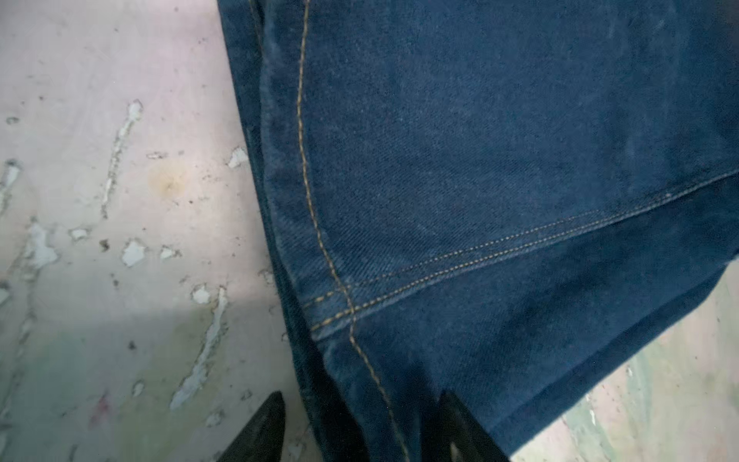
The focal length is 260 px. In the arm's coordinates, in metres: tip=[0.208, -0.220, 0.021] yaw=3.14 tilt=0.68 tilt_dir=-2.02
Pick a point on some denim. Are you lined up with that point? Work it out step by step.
Denim: at (494, 156)
Where the gripper would land if lowered straight down: (363, 389)
Error right in the picture: about 0.061 m
Error up in the picture: about 0.089 m
Picture right, in the arm's axes = (cos(yaw), sin(yaw)) = (cos(3.14), sin(3.14)) = (-1.000, 0.002)
Picture up, in the arm's axes = (-sin(yaw), cos(yaw)) = (-0.002, -1.000)
Move = error right * picture right + error up * picture up = 0.061 * (-1.000, 0.002) + 0.089 * (-0.002, -1.000) = (-0.061, -0.089) m
Target = tip + move = (0.208, -0.220) + (-0.061, -0.089) = (0.147, -0.309) m
Length of the move = sqrt((-0.061)^2 + (-0.089)^2) = 0.108 m
Lined up (within 0.02 m)? 0.108 >= 0.02, so no
